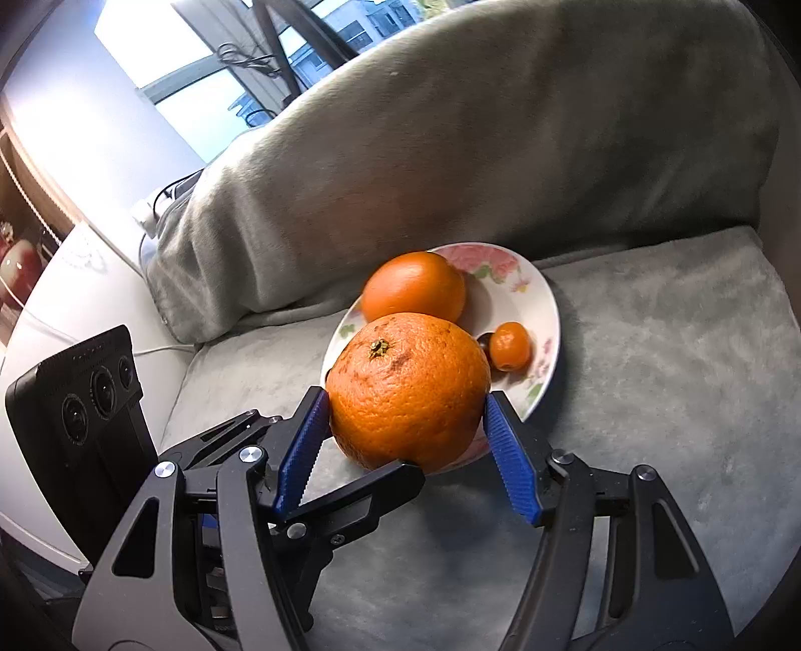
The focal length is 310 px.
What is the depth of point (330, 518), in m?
0.084
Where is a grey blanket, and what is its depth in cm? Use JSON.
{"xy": [543, 127], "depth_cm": 14.4}
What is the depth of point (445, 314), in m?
0.202
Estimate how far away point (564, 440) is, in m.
0.145
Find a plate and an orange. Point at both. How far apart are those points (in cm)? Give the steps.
Plate: at (507, 288), depth: about 20.7 cm
Orange: at (407, 387), depth: about 10.5 cm
Offset across the image: about 8.4 cm
Depth offset = 20.7 - 10.5 = 10.2 cm
Distance = sqrt(offset across the image^2 + depth offset^2) = sqrt(8.4^2 + 10.2^2) = 13.2 cm
